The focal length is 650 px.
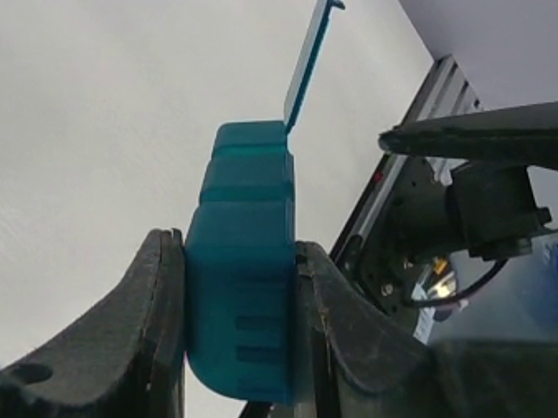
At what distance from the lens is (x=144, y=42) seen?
0.459 m

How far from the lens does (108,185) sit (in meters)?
0.408

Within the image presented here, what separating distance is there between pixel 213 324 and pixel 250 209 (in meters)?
0.027

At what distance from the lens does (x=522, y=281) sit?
0.826 meters

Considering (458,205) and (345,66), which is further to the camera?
(345,66)

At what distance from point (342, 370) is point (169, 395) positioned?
0.125 feet

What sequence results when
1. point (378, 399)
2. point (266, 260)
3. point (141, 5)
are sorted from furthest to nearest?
point (141, 5), point (266, 260), point (378, 399)

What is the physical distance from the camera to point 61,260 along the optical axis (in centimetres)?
37.3

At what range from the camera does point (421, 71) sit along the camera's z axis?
77.7 centimetres

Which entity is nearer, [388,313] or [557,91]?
[388,313]

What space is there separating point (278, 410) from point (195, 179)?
175mm

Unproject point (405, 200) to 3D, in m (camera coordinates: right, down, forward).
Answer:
(0.122, -0.009, 0.636)

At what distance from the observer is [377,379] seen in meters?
0.070

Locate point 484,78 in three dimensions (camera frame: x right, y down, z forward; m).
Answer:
(0.269, -0.172, 0.849)

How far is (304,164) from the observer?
1.851 ft

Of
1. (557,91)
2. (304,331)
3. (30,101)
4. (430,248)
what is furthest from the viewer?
(557,91)

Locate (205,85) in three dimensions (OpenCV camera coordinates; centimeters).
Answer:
(-5.7, -9.6, 49.5)

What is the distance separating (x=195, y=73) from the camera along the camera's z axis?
49.1 centimetres

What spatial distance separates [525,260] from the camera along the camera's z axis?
84.9 cm

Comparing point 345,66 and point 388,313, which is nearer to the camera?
point 388,313

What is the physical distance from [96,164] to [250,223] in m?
0.293

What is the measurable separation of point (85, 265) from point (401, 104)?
1.470 feet

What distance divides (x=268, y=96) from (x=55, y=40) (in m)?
0.199
